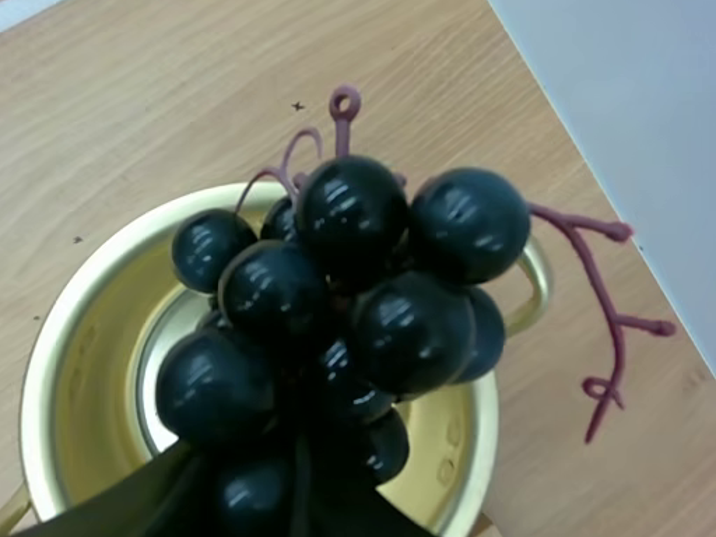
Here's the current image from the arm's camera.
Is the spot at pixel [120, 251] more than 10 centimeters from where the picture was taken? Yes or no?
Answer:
yes
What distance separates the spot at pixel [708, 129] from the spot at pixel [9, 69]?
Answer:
around 36.0 centimeters
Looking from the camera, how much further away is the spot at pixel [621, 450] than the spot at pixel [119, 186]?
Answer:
around 4.1 centimeters
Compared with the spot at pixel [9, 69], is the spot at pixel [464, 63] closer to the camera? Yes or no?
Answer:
no
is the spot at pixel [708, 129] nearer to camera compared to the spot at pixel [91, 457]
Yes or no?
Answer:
no
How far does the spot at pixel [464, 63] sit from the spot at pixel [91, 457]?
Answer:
around 25.3 centimeters
